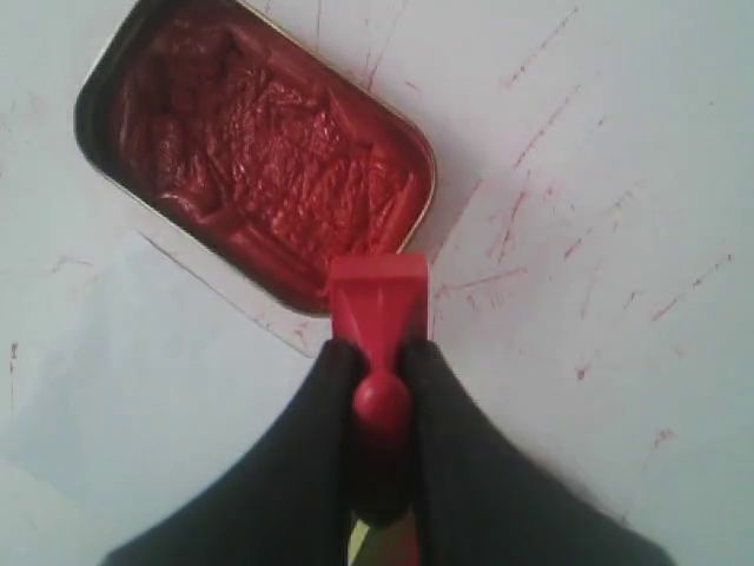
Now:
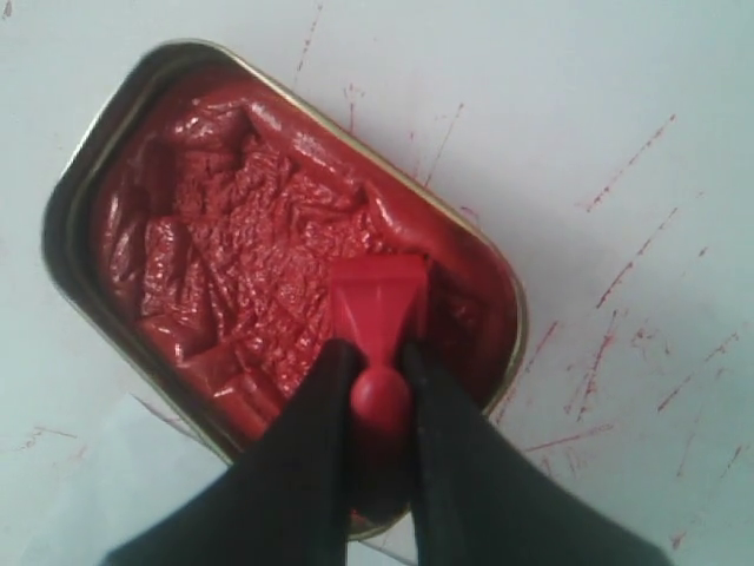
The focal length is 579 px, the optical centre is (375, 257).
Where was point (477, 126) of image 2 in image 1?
[419, 17]
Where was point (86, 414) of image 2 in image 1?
[101, 247]
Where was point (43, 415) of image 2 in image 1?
[66, 247]
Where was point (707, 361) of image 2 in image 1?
[606, 215]
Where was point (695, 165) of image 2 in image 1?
[596, 51]
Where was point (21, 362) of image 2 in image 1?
[52, 203]
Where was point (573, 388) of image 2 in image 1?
[493, 235]
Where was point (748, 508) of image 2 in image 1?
[644, 345]
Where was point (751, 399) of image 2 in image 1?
[644, 248]
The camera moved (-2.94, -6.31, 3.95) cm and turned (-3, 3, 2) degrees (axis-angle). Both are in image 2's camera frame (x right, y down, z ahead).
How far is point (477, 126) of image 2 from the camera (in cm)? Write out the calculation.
Same point in image 1: (419, 17)
Lens distortion: small
Corrected for the turn = (419, 17) rotated by (3, -3, -2) degrees = (380, -20)
Shift in y = -20 − 126 = -146 px
Pixels from centre = -20 − 257 = -277 px
Depth = (focal length × move down − pixels from centre × move ahead) / shift = (579 × (-6.31) − (-277) × 3.95) / (-146) = (-3653.49 − (-1094.15)) / (-146) = -2559.34 / (-146) = 17.5 cm
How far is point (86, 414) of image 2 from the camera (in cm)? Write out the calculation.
Same point in image 1: (101, 247)
Lens distortion: small
Corrected for the turn = (101, 247) rotated by (3, -3, -2) degrees = (62, 226)
Shift in y = 226 − 414 = -188 px
Pixels from centre = 226 − 257 = -31 px
Depth = (focal length × move down − pixels from centre × move ahead) / shift = (579 × (-6.31) − (-31) × 3.95) / (-188) = (-3653.49 − (-122.45)) / (-188) = -3531.04 / (-188) = 18.8 cm
